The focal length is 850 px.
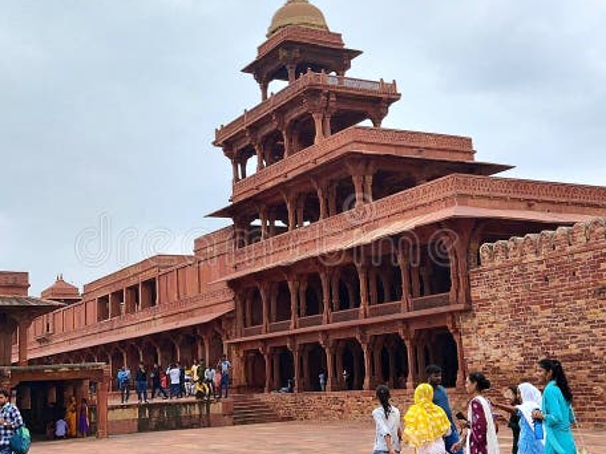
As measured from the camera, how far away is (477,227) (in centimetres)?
2218

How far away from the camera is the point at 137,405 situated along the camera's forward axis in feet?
85.8

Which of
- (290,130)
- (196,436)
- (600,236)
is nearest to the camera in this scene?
(600,236)

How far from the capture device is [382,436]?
8258mm

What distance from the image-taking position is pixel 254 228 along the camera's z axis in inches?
1465

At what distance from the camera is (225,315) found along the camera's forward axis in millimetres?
34440

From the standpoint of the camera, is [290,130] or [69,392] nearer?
[69,392]

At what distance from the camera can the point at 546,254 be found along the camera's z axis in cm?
1980

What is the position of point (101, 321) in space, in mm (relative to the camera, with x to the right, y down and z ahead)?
(-11370, 5365, 47498)

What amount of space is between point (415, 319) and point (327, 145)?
767cm

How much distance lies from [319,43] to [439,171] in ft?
31.0

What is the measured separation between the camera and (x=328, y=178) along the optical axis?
30.1m

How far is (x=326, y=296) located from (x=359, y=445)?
11331 millimetres

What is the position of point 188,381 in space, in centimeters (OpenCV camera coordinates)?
(-472, 636, 3464)

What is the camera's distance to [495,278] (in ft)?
69.7

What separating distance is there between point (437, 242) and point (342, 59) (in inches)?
609

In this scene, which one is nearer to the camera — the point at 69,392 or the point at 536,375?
the point at 536,375

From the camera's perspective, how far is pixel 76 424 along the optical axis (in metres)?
24.9

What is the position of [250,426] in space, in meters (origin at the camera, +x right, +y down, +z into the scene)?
(-1.66, 6.33, 26.74)

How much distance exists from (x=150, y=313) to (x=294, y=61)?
1423 cm

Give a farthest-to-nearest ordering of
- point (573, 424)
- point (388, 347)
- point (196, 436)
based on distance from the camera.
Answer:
point (388, 347) > point (196, 436) > point (573, 424)

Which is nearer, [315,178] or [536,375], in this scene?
[536,375]

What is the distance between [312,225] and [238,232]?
9005mm
